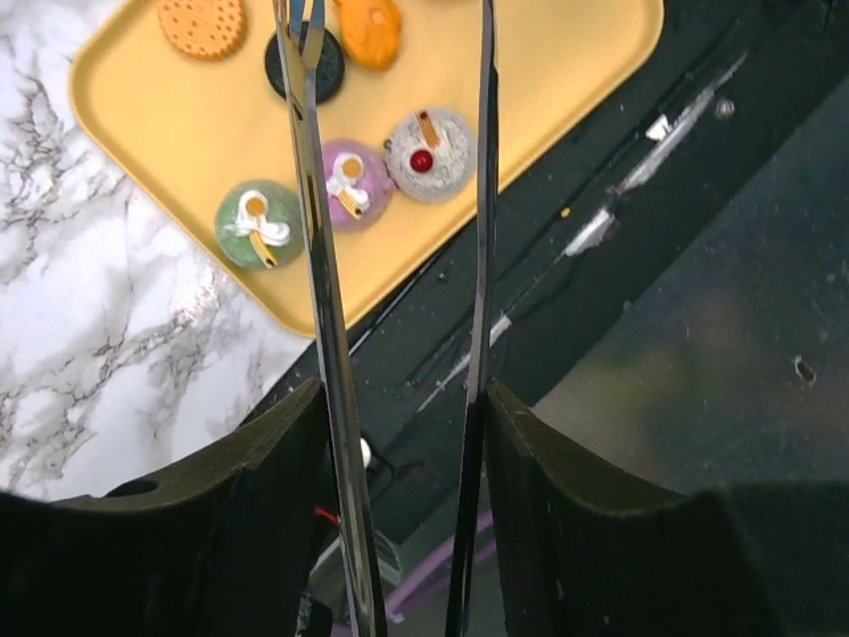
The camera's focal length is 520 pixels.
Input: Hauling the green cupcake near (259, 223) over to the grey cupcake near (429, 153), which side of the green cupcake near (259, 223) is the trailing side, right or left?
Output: left
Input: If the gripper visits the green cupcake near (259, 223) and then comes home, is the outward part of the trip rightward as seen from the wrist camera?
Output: no
